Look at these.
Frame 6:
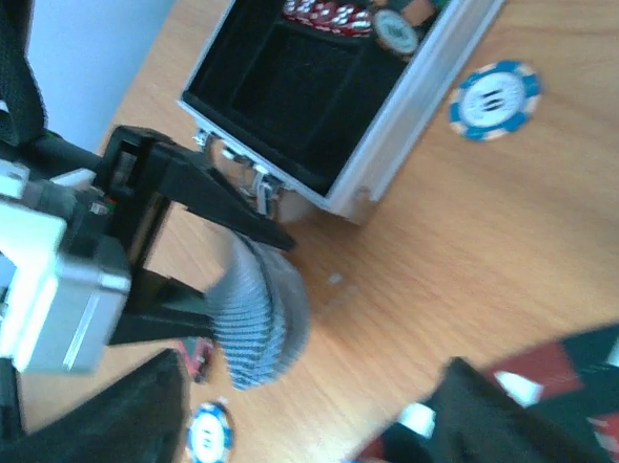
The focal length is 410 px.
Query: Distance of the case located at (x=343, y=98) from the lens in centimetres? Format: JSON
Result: {"estimate_cm": 23.5}
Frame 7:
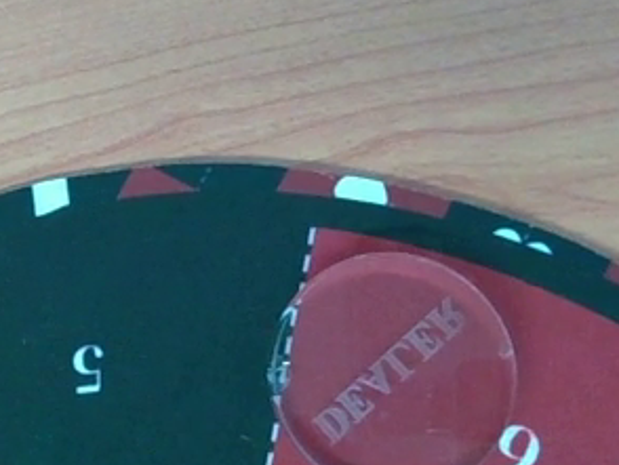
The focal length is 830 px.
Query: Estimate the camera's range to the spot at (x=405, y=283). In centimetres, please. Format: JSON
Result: {"estimate_cm": 21.5}
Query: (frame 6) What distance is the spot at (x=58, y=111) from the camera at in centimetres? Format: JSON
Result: {"estimate_cm": 53.3}
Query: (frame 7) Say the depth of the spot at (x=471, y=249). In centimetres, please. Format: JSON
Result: {"estimate_cm": 21.8}
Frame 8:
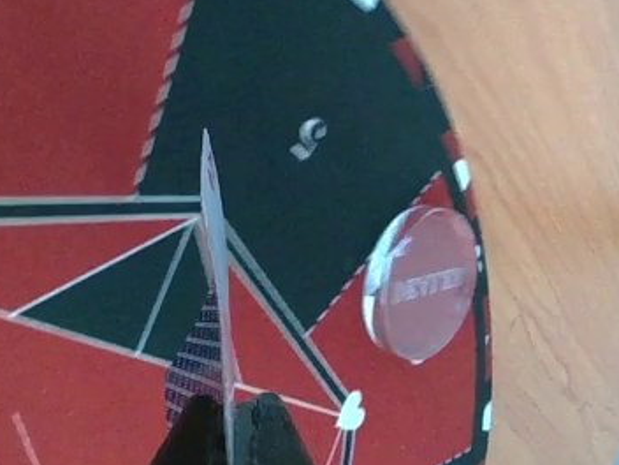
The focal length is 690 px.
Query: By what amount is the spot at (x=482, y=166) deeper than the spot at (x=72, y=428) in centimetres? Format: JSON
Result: {"estimate_cm": 12.5}
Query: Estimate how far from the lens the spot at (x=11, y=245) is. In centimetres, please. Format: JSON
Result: {"estimate_cm": 15.9}
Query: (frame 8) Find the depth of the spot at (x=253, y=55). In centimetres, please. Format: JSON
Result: {"estimate_cm": 20.1}
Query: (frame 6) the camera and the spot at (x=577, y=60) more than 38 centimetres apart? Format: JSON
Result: {"estimate": false}
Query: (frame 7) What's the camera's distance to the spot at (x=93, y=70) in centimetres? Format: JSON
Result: {"estimate_cm": 25.3}
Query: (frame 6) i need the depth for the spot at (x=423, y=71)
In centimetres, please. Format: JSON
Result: {"estimate_cm": 18.9}
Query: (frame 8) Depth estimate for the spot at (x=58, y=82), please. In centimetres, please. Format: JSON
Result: {"estimate_cm": 15.9}
